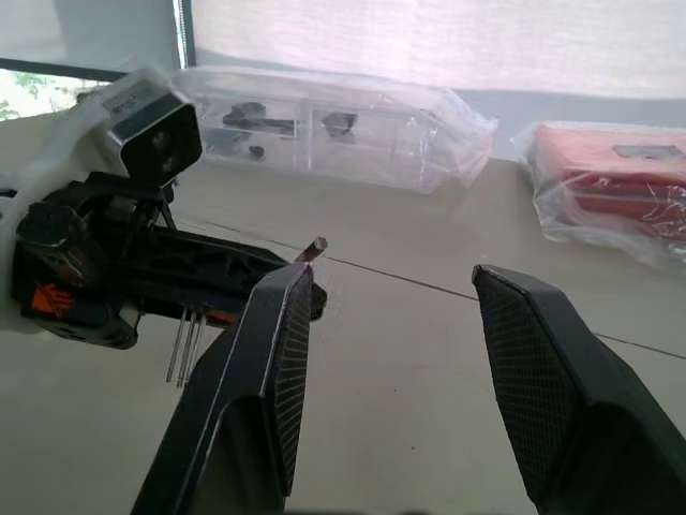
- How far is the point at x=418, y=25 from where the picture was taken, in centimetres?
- 73.4 centimetres
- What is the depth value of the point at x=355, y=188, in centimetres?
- 48.5 centimetres
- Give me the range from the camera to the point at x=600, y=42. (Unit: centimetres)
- 65.4 centimetres
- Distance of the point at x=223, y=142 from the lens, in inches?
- 20.5 inches
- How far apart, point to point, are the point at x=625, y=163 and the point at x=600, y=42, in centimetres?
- 37.3 centimetres
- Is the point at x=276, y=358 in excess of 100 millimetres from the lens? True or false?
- false
